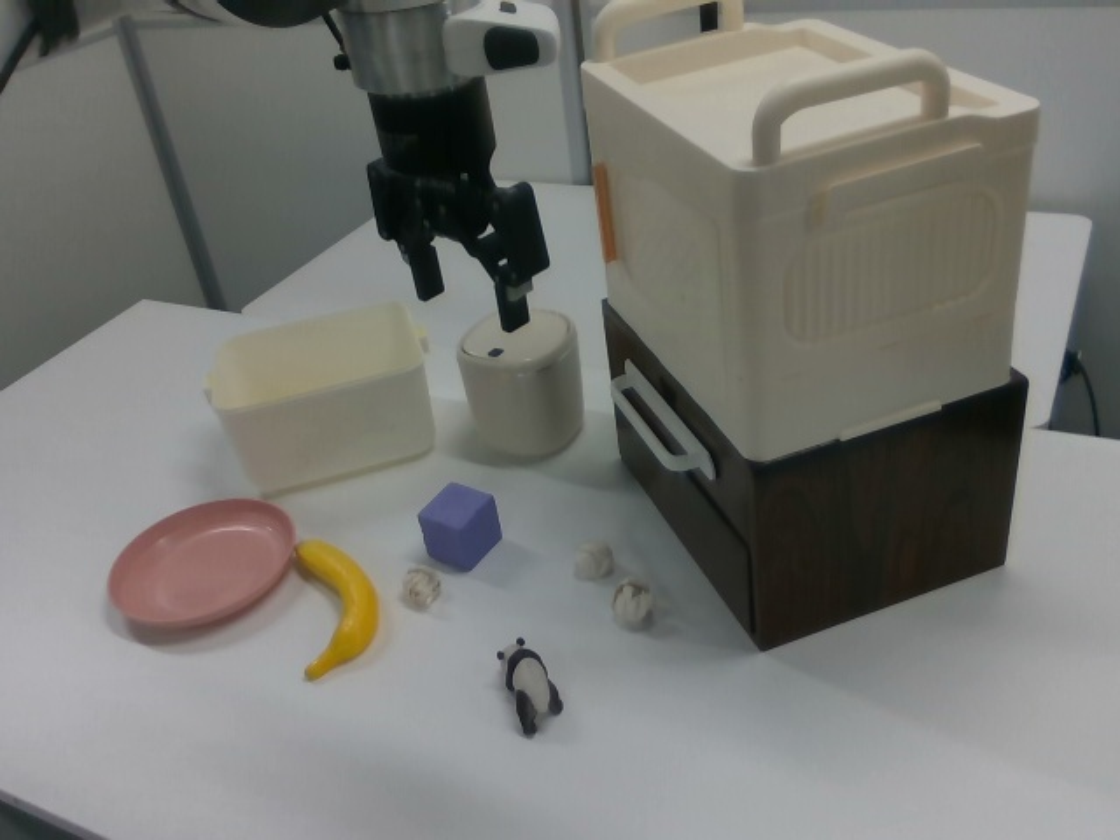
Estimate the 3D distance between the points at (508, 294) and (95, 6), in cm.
29.4
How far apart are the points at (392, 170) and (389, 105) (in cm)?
4.1
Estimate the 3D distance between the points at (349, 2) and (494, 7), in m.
0.09
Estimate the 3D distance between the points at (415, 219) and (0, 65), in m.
0.26
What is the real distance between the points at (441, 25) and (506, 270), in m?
0.16
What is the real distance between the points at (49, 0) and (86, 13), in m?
0.02
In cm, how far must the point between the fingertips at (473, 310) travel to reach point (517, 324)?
5.5
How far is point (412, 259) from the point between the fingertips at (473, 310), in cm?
5.8
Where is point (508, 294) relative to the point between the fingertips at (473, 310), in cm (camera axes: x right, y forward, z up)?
2.7, -5.1, 0.5
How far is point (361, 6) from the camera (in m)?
0.62
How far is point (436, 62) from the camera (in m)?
0.62
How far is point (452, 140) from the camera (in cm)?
65.6
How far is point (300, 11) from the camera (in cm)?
56.1
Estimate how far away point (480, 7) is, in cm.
62.5
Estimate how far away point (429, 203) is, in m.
0.71
